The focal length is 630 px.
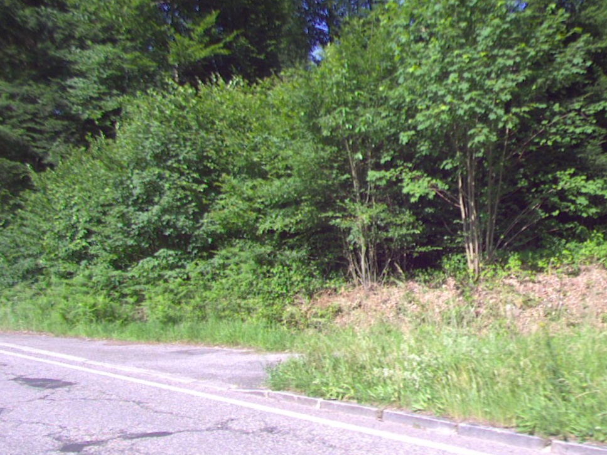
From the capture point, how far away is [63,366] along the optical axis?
1216cm

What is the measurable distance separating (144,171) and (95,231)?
2282mm

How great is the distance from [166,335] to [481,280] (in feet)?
25.3

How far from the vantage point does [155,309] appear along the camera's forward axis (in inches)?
757

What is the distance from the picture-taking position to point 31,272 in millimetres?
26034

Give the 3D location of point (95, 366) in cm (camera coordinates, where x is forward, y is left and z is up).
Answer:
(1207, 371, -247)

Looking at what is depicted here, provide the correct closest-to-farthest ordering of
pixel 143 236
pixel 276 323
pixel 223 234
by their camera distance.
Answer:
pixel 276 323
pixel 223 234
pixel 143 236

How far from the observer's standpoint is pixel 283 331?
14.9 meters

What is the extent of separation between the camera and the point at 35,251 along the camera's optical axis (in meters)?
23.7

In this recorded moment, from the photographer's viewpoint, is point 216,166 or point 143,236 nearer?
point 216,166

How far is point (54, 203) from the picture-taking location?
22953 mm

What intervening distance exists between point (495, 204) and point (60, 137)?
2180cm

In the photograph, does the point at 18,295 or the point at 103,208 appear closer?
the point at 103,208

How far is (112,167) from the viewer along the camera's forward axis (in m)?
20.7

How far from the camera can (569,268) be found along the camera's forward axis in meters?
13.2

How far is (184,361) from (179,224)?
7.31 m

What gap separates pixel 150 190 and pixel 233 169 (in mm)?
2651

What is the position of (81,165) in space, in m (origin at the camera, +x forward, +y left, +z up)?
(22.45, 7.13, 1.91)

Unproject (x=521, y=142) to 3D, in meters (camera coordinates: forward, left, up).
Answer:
(15.47, -5.56, 2.12)

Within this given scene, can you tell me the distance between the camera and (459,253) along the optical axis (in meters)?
15.8

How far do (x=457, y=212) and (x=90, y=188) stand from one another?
464 inches

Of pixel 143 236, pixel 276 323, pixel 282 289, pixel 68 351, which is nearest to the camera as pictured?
pixel 68 351

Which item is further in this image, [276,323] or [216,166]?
[216,166]
